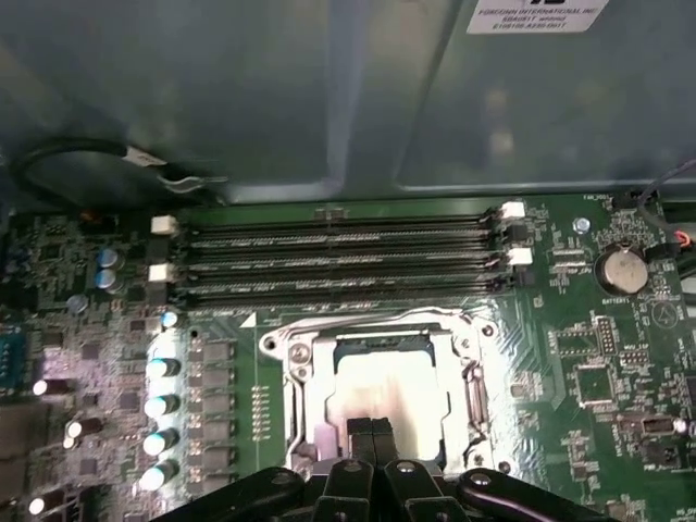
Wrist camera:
Query: Any idea how far pixel (481, 311) is from the cpu @ (388, 394) in cm?
Result: 6cm
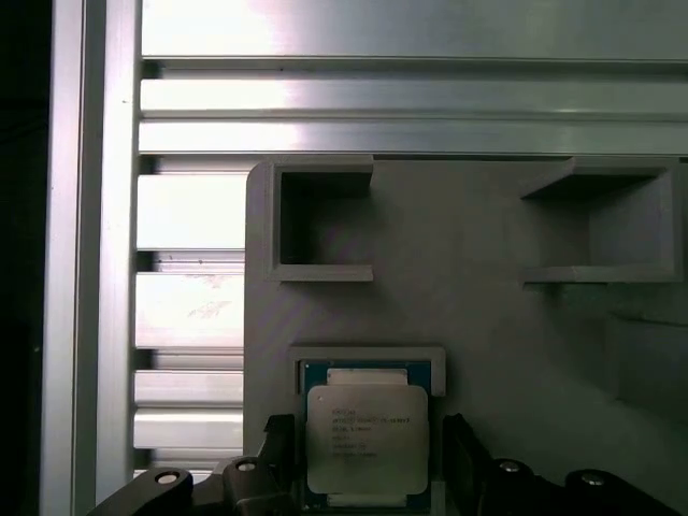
Query: Any idea how far the grey fixture @ (495, 324) is from the cpu @ (366, 439) in cm?
Result: 7cm
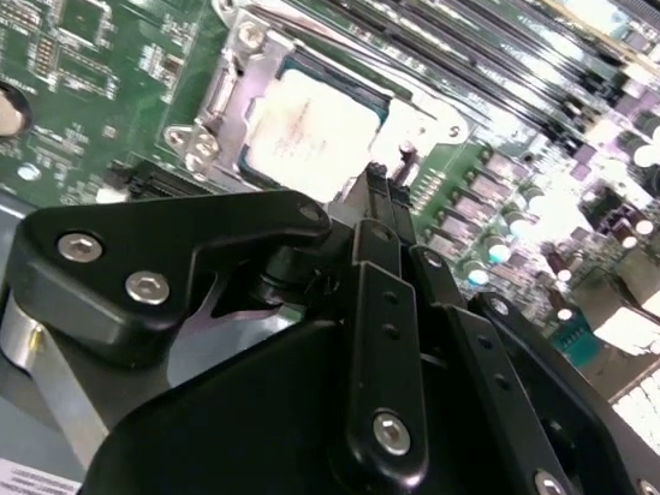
Query: Any idea how far pixel (214, 297) is from pixel (41, 201) in cm?
Result: 16cm
